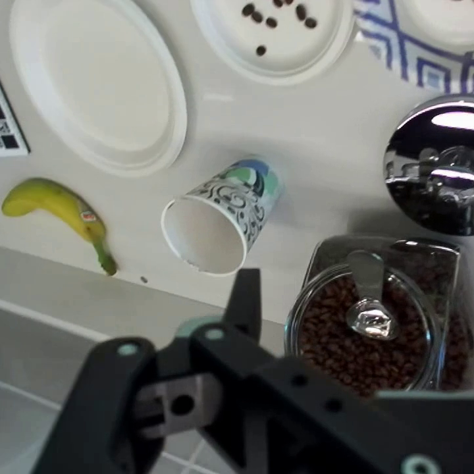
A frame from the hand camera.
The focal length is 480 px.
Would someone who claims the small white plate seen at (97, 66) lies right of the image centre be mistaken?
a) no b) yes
b
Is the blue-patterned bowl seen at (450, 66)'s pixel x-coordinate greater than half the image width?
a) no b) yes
b
